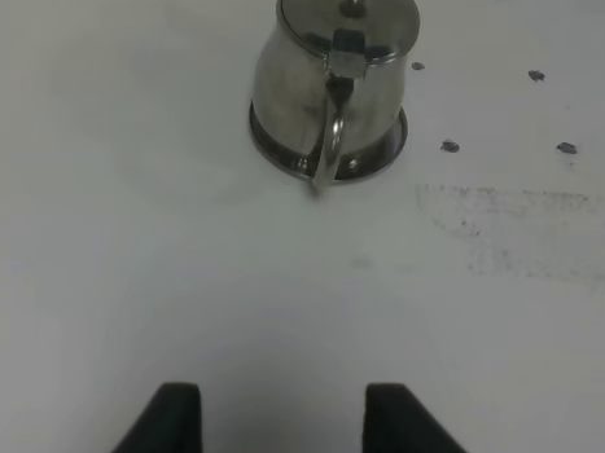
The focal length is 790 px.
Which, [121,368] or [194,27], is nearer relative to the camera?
[121,368]

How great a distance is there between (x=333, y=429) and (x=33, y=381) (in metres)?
0.112

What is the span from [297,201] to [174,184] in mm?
56

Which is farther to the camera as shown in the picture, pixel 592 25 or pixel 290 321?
pixel 592 25

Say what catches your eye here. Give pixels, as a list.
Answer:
- teapot (337, 67)

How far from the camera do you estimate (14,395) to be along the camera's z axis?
0.931 feet

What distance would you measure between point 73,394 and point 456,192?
0.189 meters

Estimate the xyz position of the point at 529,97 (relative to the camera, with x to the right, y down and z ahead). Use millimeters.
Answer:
(114, -65, 407)

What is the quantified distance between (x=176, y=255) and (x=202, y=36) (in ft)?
0.446

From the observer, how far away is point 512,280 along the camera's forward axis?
0.339 metres

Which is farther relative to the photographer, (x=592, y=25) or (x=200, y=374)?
(x=592, y=25)

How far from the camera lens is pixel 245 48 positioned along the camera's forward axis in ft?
1.324

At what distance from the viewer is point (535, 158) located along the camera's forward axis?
1.252 feet

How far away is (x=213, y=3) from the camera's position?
0.423 meters

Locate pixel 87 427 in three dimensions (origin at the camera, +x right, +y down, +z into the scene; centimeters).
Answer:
(-7.7, 7.2, 28.0)

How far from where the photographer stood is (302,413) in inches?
11.55

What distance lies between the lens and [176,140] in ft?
1.197

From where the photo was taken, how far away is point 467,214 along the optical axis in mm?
358
